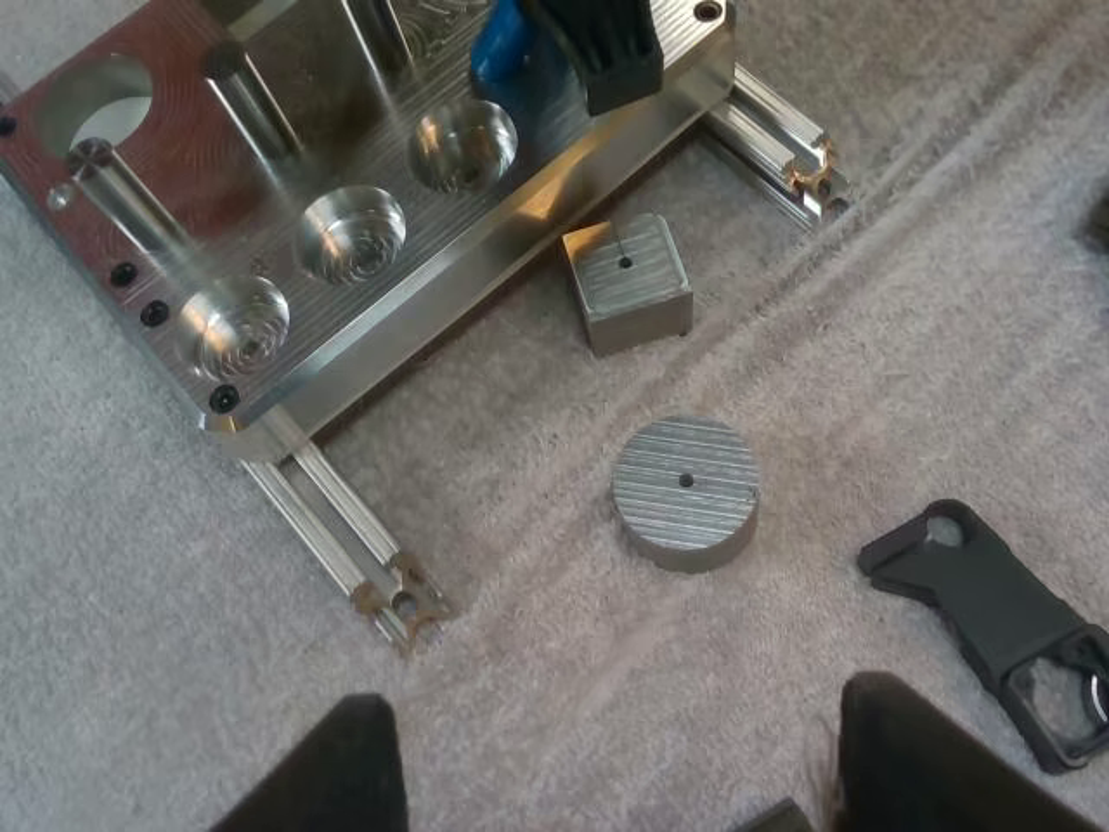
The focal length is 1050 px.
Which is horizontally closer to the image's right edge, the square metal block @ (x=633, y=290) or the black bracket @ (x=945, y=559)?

the black bracket

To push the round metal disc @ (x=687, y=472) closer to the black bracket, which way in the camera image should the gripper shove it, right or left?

right

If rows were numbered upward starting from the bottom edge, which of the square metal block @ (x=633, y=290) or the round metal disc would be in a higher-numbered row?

the square metal block

